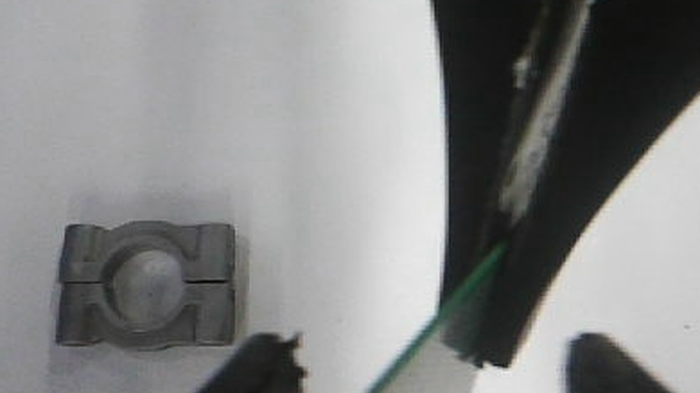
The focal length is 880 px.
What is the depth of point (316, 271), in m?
0.29
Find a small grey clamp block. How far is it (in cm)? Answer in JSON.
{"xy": [148, 286], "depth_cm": 28.3}
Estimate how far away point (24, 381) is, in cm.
27.8
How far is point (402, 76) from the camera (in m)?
0.31
